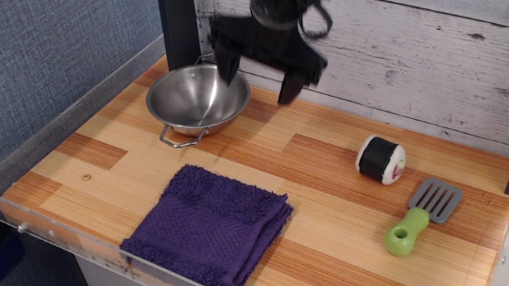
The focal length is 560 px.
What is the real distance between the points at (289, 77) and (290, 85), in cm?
0.9
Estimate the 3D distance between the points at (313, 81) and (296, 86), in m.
0.02
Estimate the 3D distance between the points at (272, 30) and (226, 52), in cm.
5.6
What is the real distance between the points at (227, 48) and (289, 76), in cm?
5.6
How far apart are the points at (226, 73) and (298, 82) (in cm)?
6.9
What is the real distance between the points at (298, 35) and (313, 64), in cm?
2.9
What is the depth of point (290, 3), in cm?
39.2
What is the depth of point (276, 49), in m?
0.44
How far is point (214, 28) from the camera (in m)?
0.45
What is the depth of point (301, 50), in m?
0.46
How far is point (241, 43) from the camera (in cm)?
45.3
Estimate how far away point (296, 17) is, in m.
0.41
